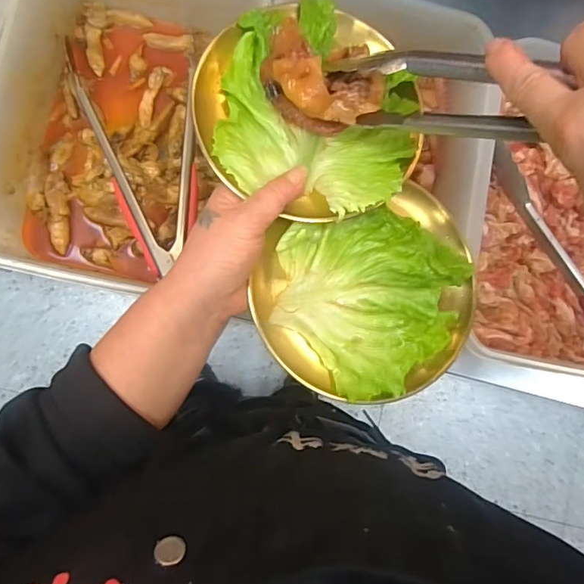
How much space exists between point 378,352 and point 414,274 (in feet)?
0.201

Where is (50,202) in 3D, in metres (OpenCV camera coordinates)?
(-0.240, -0.089, 0.460)

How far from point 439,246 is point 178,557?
25.7 centimetres

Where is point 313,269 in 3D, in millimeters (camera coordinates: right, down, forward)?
(15, -16, 344)

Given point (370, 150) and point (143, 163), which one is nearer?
point (370, 150)

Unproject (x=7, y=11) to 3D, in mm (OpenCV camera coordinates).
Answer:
(-237, -233, 380)

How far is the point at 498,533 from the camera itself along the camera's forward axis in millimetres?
247

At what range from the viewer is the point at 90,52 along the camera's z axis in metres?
0.478

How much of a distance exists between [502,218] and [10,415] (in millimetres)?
453

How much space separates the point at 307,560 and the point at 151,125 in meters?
0.421

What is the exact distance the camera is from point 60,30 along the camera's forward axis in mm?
451

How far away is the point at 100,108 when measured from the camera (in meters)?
0.481

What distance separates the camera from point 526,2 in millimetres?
607

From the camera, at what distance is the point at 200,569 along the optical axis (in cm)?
19.8

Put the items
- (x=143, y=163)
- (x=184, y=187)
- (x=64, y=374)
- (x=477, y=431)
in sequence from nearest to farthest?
(x=64, y=374), (x=184, y=187), (x=143, y=163), (x=477, y=431)

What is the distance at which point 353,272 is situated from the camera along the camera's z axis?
347 mm

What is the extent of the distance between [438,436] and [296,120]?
1.209 metres

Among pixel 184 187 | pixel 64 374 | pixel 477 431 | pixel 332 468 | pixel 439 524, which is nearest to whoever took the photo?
pixel 439 524

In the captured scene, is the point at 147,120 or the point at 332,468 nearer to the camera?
the point at 332,468

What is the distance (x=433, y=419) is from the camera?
134.7cm

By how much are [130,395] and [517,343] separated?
1.210ft

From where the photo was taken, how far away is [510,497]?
53.70 inches

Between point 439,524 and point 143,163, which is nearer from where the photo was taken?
point 439,524
